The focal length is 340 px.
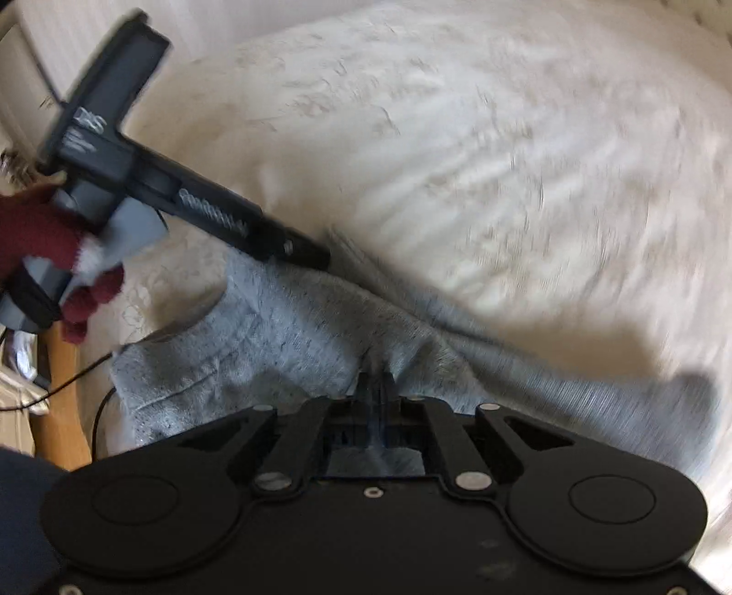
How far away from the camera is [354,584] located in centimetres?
3.6

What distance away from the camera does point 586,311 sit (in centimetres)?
18.9

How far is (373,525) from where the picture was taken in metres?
0.049

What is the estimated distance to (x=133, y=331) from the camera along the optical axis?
0.238 meters

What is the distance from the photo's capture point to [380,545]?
4.4 cm

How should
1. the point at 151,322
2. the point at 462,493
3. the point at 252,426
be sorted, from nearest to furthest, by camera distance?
the point at 462,493
the point at 252,426
the point at 151,322

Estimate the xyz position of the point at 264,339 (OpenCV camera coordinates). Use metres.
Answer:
(-0.055, 0.014, 0.165)

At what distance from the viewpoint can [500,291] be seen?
0.670 feet

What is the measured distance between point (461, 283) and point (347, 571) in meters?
0.190

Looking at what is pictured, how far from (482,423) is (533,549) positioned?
0.047 metres

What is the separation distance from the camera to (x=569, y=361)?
17.9 cm

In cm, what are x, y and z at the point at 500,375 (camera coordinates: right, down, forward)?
(6.2, 3.1, 15.6)

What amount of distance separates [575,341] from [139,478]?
218 millimetres

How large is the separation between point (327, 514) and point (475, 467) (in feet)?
0.099

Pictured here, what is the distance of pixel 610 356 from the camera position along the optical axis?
174 mm

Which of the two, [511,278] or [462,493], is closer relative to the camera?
[462,493]

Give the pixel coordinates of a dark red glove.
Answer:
[55,256]

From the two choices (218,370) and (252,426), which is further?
(218,370)
